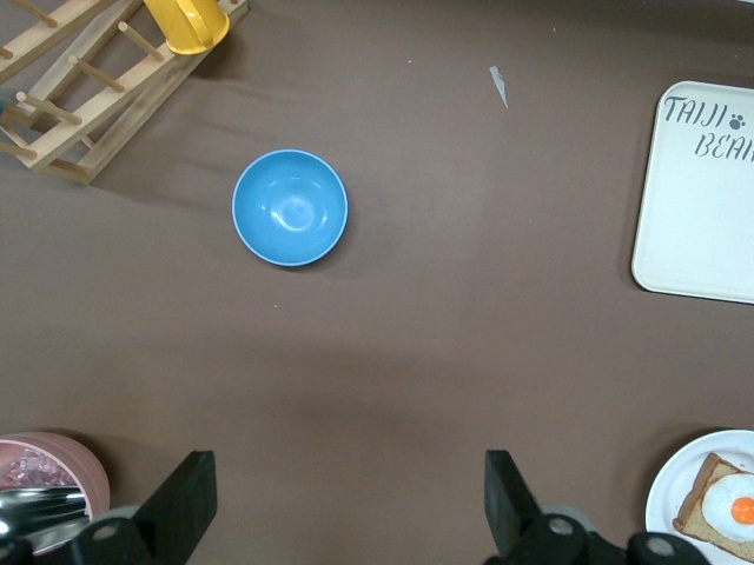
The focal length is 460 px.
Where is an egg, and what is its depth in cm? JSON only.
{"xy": [728, 497], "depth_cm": 57.2}
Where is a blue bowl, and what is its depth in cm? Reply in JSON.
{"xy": [289, 197], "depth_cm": 56.2}
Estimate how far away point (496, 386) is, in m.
0.597
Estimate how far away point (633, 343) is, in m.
0.593
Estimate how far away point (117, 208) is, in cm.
57.9
